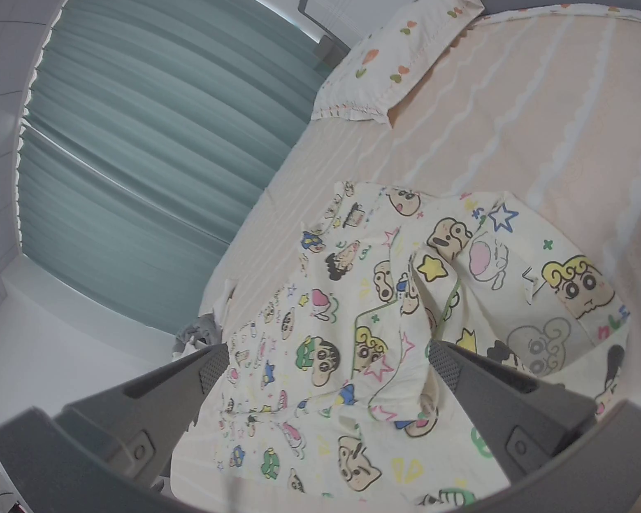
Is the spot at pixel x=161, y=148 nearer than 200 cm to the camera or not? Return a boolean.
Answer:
True
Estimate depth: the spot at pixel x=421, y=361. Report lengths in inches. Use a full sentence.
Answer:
The distance from the camera to the spot at pixel x=421, y=361 is 5.3 in.
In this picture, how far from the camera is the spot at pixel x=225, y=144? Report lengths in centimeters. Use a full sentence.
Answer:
The spot at pixel x=225, y=144 appears at a camera distance of 130.0 cm.
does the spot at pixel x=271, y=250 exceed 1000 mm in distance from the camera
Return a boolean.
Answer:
False
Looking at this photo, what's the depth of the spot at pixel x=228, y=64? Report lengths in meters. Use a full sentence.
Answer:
The camera is separated from the spot at pixel x=228, y=64 by 1.002 m.
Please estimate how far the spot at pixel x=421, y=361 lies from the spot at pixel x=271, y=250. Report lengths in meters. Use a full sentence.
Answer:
The straight-line distance between the spot at pixel x=421, y=361 and the spot at pixel x=271, y=250 is 0.517 m.
